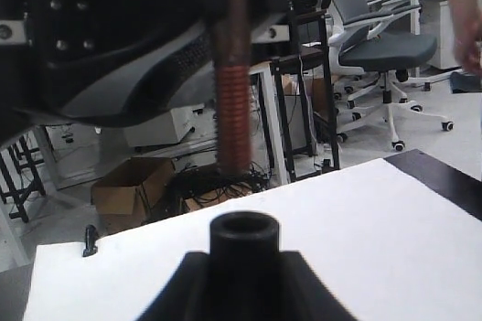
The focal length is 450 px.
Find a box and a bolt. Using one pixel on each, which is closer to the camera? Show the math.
Box: at (125, 196), depth ≈ 204.1 cm
Bolt: at (3, 30), depth ≈ 13.8 cm
Comparison: 13.8 < 204.1
Closer to the camera: bolt
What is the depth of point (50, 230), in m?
2.333
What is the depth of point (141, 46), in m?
0.114
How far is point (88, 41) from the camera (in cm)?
13.6
